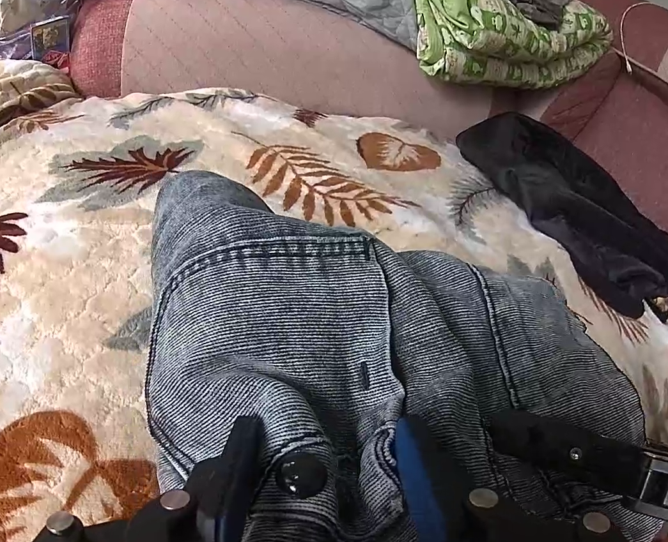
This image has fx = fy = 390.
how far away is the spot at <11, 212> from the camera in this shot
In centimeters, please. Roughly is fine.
about 22 centimeters

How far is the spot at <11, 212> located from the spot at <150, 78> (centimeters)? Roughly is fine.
about 34 centimeters

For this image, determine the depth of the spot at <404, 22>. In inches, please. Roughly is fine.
about 20 inches

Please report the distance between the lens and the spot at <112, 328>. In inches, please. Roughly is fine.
about 7 inches

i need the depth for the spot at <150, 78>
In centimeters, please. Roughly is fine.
about 47 centimeters

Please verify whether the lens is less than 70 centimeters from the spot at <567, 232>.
yes

